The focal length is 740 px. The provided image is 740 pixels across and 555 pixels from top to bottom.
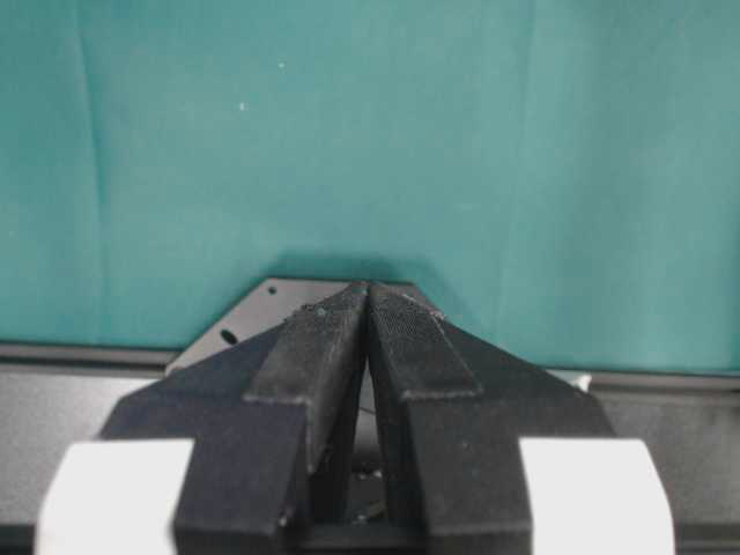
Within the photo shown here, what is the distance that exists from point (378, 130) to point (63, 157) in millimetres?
182

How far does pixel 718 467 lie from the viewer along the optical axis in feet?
1.633

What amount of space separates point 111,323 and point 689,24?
378 mm

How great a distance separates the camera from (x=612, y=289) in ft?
1.487

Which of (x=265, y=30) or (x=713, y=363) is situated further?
(x=713, y=363)

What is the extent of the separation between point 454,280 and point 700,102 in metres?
0.172

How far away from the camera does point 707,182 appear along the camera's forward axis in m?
0.431

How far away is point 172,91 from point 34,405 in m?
0.225

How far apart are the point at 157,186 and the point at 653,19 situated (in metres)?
0.293

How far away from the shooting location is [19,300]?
1.477ft

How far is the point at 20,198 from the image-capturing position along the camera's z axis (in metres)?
0.429

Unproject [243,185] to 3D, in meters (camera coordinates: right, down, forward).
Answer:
(-0.066, -0.051, 0.428)

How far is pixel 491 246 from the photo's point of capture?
0.443m

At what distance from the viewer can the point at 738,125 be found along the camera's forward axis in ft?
1.378

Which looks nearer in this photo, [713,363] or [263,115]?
[263,115]

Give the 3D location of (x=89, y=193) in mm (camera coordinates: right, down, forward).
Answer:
(-156, -46, 428)

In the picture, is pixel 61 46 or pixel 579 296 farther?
pixel 579 296

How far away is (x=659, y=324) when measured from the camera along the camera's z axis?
0.462m

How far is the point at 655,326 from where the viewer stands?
0.462 meters

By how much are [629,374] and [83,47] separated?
1.251 ft

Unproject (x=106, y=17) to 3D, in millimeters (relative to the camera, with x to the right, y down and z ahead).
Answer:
(-135, -138, 396)
